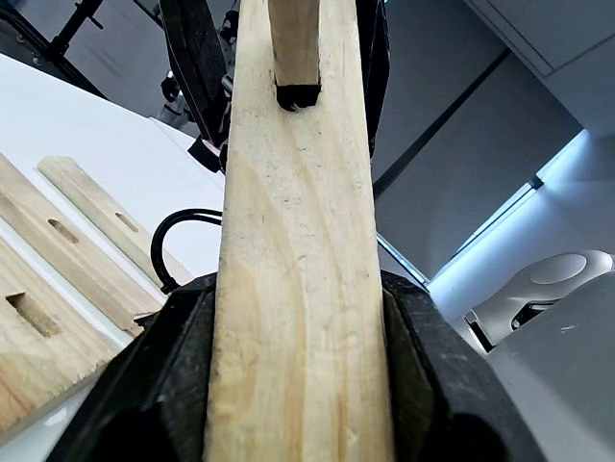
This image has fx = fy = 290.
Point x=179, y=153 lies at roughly 73 cm from the camera.
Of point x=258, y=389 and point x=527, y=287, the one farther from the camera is point x=527, y=287.
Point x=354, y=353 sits 7 cm from the camera.
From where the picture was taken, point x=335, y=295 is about 7 cm away.
